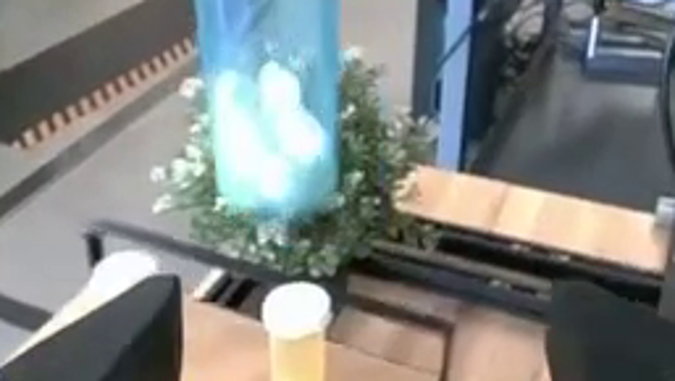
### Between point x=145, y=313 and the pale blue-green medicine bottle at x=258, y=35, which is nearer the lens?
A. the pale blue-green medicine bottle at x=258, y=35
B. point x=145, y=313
B

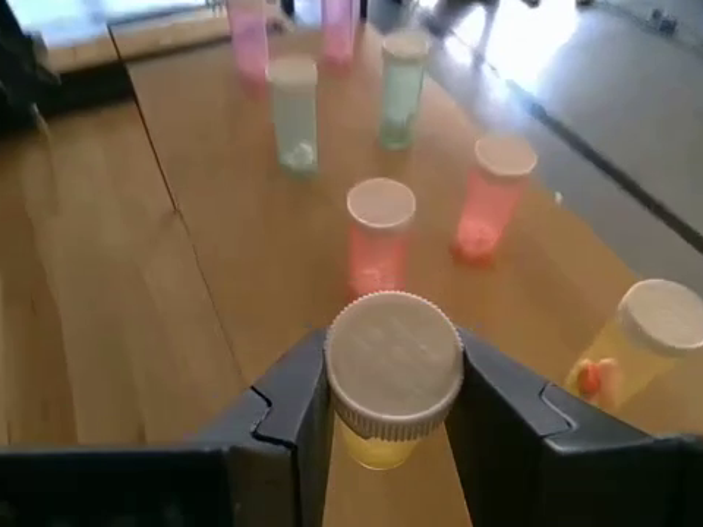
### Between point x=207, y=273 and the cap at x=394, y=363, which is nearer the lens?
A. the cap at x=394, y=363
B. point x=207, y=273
A

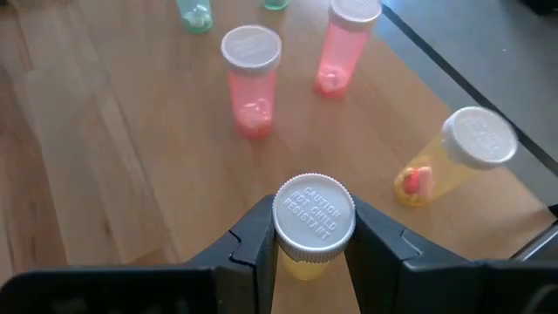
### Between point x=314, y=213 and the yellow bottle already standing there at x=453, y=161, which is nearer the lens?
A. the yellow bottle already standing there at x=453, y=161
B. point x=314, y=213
B

